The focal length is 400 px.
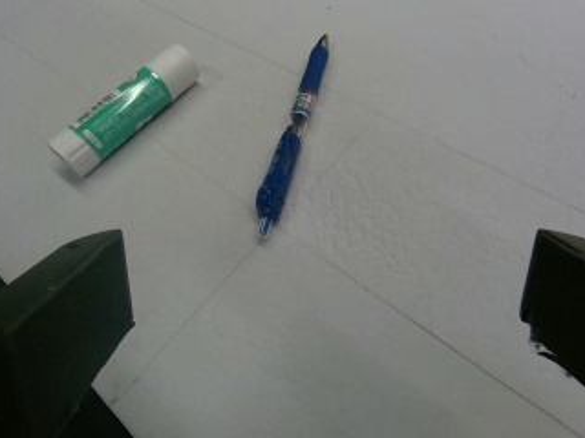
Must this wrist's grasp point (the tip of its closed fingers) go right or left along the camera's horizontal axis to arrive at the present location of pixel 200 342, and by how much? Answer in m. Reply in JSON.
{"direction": "left", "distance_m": 0.049}

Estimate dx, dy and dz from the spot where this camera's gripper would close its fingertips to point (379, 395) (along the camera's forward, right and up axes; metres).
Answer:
(0.047, 0.027, -0.065)

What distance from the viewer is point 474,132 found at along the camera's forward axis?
0.22 m

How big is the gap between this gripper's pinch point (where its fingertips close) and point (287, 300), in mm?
77

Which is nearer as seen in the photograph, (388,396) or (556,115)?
(388,396)

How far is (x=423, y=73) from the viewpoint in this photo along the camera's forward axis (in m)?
0.24

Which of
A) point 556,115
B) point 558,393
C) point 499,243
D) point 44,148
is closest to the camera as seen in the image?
point 558,393

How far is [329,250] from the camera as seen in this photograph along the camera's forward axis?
0.630 ft

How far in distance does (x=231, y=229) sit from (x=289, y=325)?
0.06 meters

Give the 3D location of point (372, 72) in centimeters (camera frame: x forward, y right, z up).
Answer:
(24.9, 5.0, 9.2)

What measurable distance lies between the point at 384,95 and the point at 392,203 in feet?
0.25

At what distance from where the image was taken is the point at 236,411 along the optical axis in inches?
6.37

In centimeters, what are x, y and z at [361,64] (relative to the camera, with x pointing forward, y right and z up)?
(25.3, 4.3, 9.8)

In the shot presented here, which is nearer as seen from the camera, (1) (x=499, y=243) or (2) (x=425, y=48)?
(1) (x=499, y=243)

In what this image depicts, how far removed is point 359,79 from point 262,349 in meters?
0.17

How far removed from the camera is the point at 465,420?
0.15 metres

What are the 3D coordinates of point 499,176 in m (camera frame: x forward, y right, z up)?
(0.204, 0.106, 0.022)

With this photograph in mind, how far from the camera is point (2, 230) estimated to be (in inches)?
8.55

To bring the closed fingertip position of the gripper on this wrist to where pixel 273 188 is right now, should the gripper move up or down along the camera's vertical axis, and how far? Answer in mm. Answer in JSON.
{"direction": "up", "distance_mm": 21}

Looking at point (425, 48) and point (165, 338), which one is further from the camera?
point (425, 48)

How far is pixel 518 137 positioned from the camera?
214 millimetres

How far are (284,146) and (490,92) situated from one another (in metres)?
0.13

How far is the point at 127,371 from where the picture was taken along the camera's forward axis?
174 millimetres

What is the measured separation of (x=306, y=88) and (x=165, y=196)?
0.10m

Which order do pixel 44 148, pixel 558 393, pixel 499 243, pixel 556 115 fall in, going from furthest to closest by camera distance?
pixel 44 148, pixel 556 115, pixel 499 243, pixel 558 393

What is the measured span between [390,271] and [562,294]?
0.336 ft

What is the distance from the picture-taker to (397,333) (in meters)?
0.17
